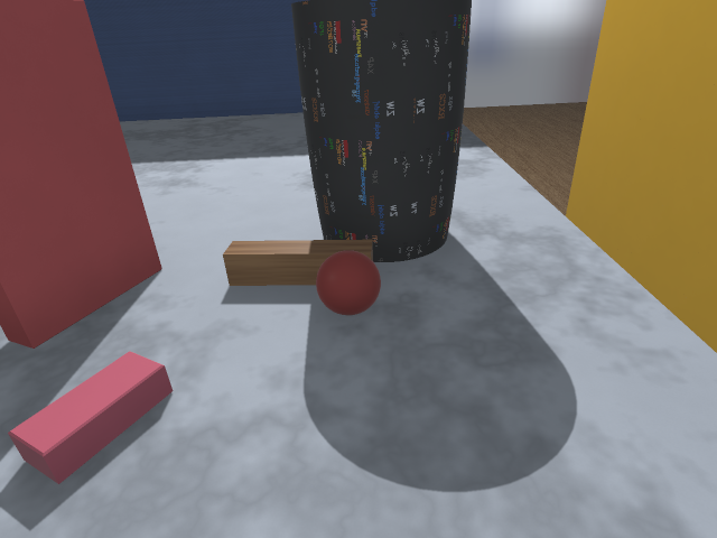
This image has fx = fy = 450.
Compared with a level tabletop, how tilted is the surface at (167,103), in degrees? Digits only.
90

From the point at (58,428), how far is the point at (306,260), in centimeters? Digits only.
16.5

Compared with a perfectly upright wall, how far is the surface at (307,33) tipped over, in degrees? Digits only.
0

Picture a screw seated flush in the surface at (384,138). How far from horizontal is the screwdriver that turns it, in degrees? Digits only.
2

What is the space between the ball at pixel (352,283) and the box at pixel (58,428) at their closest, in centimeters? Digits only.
9.2

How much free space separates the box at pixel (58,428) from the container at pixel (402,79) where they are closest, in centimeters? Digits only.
16.2

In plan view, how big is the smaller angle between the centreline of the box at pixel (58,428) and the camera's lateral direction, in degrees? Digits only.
62

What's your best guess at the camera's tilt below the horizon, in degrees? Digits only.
29

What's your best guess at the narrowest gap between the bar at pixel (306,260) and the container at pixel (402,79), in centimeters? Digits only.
1.0

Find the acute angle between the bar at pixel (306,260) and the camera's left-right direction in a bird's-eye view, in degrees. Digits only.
4

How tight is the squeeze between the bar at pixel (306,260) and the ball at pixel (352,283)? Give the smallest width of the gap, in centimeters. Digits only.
1.1

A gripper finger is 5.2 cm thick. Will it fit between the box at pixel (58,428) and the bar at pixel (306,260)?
Yes.

